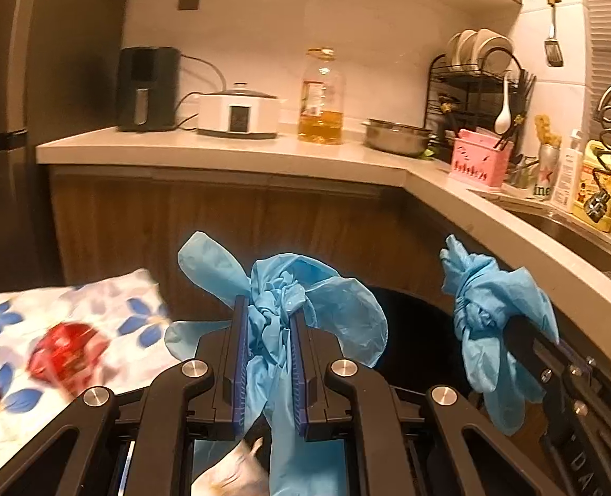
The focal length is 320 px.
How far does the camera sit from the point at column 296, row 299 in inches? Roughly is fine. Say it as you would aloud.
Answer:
four inches
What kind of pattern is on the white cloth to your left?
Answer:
Floral
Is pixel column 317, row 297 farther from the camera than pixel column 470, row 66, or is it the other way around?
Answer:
pixel column 470, row 66
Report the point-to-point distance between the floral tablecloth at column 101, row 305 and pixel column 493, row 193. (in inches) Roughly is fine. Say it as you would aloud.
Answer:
thirty-four inches
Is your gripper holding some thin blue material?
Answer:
Yes, thin blue material is gripped between your jaws.
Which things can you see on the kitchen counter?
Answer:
I can see a black appliance, a white cooker, a bottle of yellow oil, a metal bowl, a dish rack with plates, a pink basket and some bottles near the sink.
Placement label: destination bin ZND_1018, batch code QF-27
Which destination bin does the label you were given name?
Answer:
Bin ZND_1018
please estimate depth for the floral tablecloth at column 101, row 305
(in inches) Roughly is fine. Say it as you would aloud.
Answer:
fifteen inches
